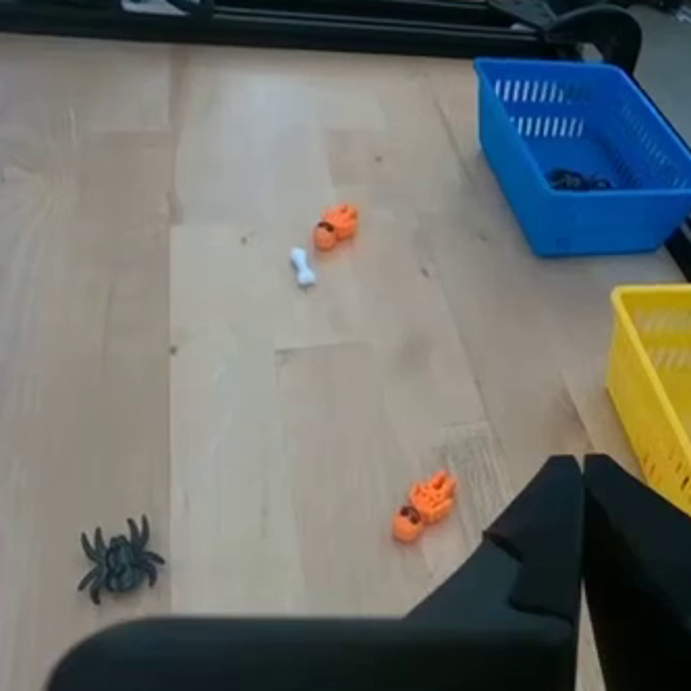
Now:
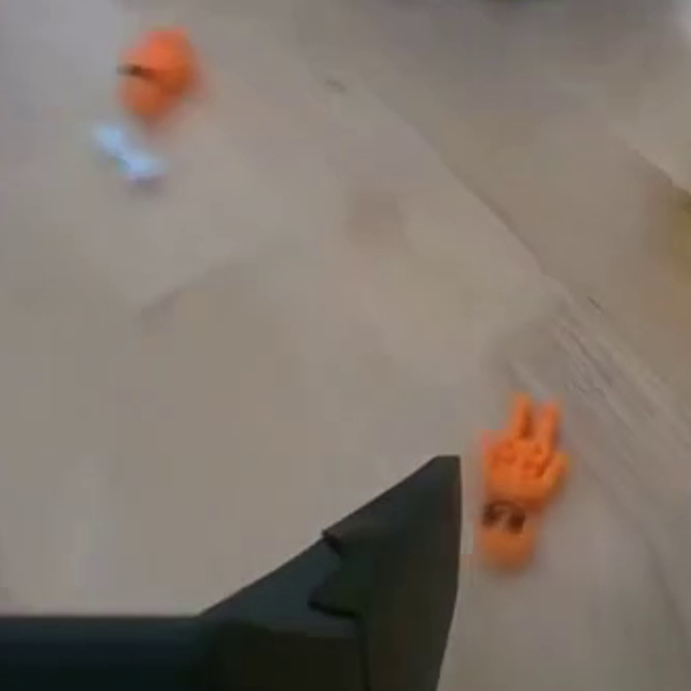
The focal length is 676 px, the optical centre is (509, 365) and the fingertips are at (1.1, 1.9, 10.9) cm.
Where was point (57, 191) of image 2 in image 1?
[259, 272]
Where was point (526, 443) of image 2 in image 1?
[434, 490]
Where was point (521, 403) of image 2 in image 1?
[441, 473]
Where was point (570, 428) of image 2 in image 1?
[459, 493]
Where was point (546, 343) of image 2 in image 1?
[468, 451]
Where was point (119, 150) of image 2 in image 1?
[300, 262]
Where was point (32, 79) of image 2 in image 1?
[268, 202]
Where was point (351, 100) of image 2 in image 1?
[429, 284]
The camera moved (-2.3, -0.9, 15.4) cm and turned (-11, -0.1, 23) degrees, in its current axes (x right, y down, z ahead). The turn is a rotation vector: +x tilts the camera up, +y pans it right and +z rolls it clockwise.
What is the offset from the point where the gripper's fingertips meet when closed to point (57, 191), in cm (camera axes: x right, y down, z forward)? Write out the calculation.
In image 1: (259, 272)
Lens distortion: small
Without the rotation = (259, 272) rotated by (11, 0.1, -23) degrees = (210, 249)
Disparity in x = 210 - 57 = 153 px
Pixels from centre = 210 - 509 = -299 px
Depth = (focal length * move right - pixels from centre * move ahead) / disparity = (676 * (-2.3) - (-299) * 15.4) / 153 = (-1554.8 - (-4604.6)) / 153 = 3049.8 / 153 = 19.9 cm
Right of the camera: about -13.5 cm
Down from the camera: about -5.2 cm
Offset = (right, down, depth) - fingertips = (-13.5, -5.2, 19.9) - (1.1, 1.9, 10.9) = (-14.6, -7.1, 9.0) cm
If I closed now, would that point be between the fingertips? no
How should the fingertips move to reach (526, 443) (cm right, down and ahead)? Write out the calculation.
In image 1: (434, 490)
Lens distortion: small
Without the rotation = (434, 490) rotated by (11, 0.1, -23) degrees = (465, 381)
Disparity in y = 381 - 443 = -62 px
Pixels from centre = 381 - 365 = 16 px
Depth = (focal length * move down - pixels from centre * move ahead) / disparity = (676 * (-0.9) - 16 * 15.4) / (-62) = (-608.4 - 246.4) / (-62) = -854.8 / (-62) = 13.8 cm
Right of the camera = (x - centre x) * depth / focal length = (526 - 509) * 13.8 / 676 = 0.3 cm
Down from the camera = (y - centre y) * depth / focal length = (443 - 365) * 13.8 / 676 = 1.6 cm
Offset = (right, down, depth) - fingertips = (0.3, 1.6, 13.8) - (1.1, 1.9, 10.9) = (-0.8, -0.3, 2.9) cm
If I closed now, would that point be between the fingertips? no
